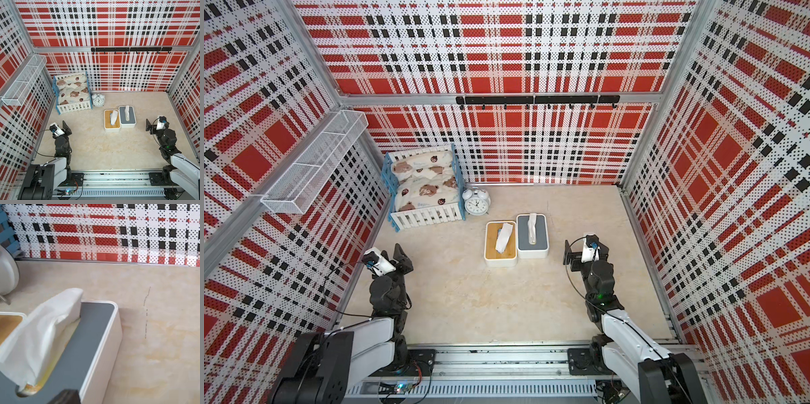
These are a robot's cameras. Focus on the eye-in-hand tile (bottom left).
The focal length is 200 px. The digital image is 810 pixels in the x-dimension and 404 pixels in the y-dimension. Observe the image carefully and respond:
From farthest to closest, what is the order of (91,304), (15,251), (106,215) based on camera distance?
(15,251) > (106,215) > (91,304)

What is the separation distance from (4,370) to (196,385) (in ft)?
0.721

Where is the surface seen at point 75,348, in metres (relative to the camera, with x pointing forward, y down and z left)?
(0.285, 0.051, 0.026)

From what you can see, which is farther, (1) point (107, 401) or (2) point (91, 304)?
(2) point (91, 304)

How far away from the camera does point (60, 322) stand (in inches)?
11.04

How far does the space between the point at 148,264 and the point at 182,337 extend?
29.0 centimetres

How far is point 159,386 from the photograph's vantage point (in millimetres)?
276

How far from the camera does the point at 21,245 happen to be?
28.41 inches

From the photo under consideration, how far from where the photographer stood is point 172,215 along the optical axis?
483 mm

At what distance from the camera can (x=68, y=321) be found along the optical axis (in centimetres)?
29.7

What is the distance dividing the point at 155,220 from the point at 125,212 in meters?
0.083

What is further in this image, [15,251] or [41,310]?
[15,251]

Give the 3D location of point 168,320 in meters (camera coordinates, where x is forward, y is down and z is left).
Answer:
(0.369, 0.030, -0.127)

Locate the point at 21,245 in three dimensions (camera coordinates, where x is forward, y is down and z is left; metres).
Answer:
(0.721, -0.170, 0.222)

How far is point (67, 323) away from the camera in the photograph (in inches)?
11.68

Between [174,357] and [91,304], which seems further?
[91,304]

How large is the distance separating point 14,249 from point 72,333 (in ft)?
1.595

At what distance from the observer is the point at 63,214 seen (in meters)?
0.609

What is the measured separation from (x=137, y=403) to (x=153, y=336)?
0.368ft

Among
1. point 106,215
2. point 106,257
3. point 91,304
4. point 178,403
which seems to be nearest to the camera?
point 178,403

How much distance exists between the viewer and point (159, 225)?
0.513 m

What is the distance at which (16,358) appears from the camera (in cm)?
24.1

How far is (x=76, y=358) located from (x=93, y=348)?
22 millimetres
